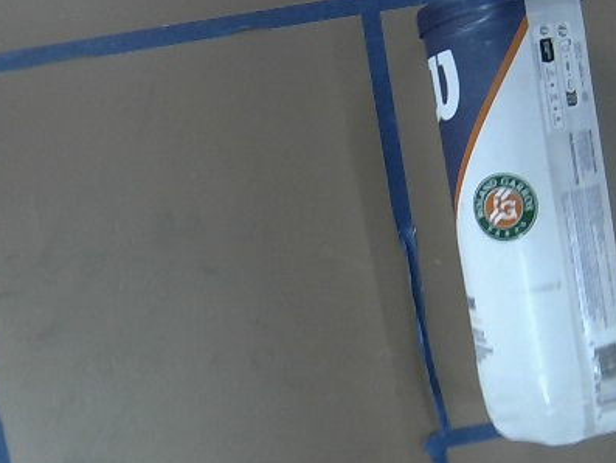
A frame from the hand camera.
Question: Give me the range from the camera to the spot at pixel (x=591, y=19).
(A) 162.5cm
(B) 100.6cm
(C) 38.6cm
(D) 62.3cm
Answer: C

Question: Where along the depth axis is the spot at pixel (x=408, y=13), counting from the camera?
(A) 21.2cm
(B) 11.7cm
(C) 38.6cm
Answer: C

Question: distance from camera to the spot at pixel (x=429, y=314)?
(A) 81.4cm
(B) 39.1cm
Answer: B

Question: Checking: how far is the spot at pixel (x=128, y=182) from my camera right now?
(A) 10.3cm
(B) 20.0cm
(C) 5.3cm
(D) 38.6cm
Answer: D

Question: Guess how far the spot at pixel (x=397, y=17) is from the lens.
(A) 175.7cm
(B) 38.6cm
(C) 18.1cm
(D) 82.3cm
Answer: B

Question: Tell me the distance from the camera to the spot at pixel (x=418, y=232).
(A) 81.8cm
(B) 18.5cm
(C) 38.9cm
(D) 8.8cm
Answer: C

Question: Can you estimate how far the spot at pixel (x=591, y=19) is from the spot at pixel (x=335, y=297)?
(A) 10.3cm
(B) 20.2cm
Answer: B

